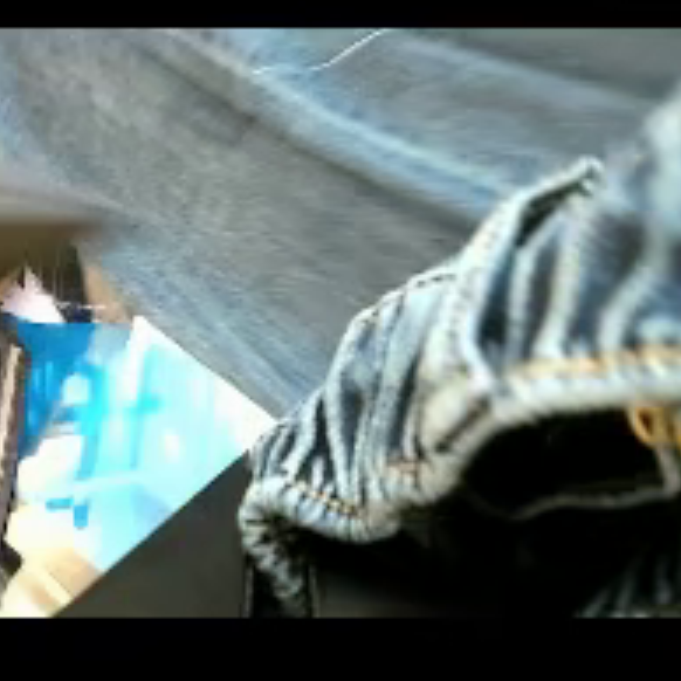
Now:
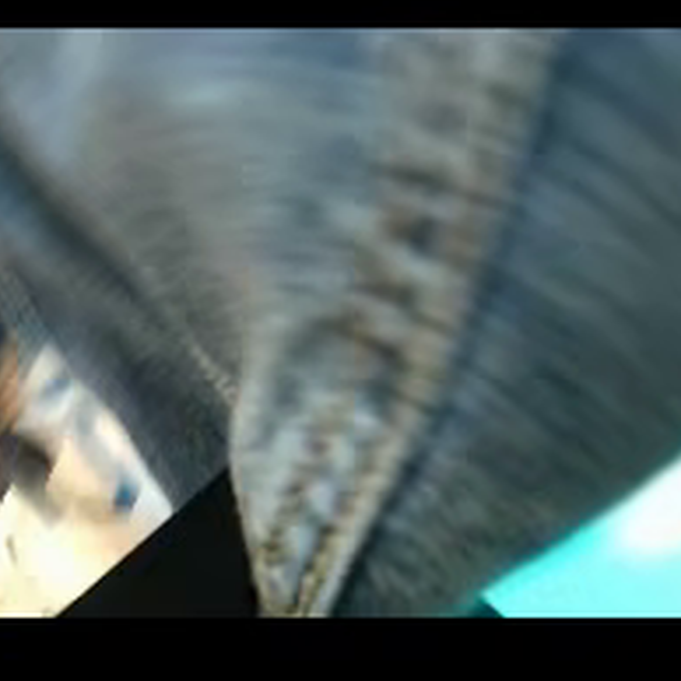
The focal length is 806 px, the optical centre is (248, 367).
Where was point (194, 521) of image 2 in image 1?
on the gripper
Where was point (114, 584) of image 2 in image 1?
on the gripper
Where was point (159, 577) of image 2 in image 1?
on the gripper
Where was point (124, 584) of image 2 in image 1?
on the gripper
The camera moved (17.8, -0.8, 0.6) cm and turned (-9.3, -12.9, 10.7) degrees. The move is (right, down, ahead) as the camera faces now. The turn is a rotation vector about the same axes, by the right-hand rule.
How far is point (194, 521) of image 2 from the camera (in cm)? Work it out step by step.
Match in image 1: it moves with the camera, so can't triangulate
Depth by eye ~ 12.8 cm
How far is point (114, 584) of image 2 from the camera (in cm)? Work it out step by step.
Match in image 1: it moves with the camera, so can't triangulate
Depth by eye ~ 11.1 cm
